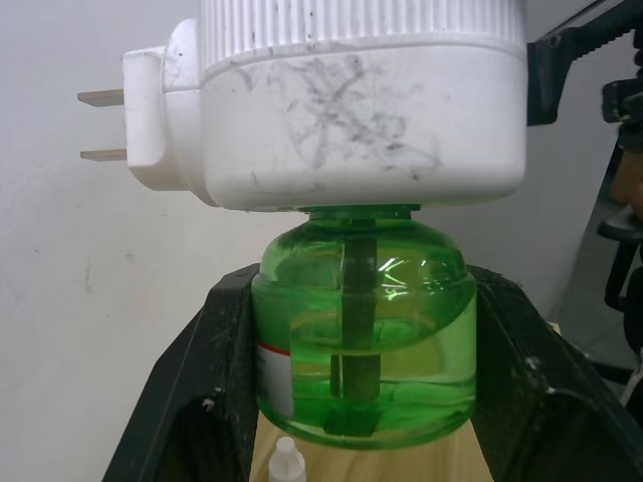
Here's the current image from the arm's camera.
How far into the scene is pixel (26, 227), counting from the camera? Answer in inches. Tell me briefly. Answer: In camera coordinates, pixel (26, 227) has a depth of 9.2 in.
How far into the scene is pixel (270, 136), counting from the camera? Answer in inches. Tell me briefly. Answer: In camera coordinates, pixel (270, 136) has a depth of 2.2 in.
How far into the scene is pixel (426, 194), counting from the camera? Answer in inches. Tell me briefly. Answer: In camera coordinates, pixel (426, 194) has a depth of 2.3 in.
How far into the scene is pixel (76, 301), counting from the camera? Answer in inches. Tell me briefly. Answer: In camera coordinates, pixel (76, 301) has a depth of 10.5 in.
How far into the scene is pixel (32, 217), counting from the camera? Answer in inches. Tell me briefly. Answer: In camera coordinates, pixel (32, 217) has a depth of 9.3 in.
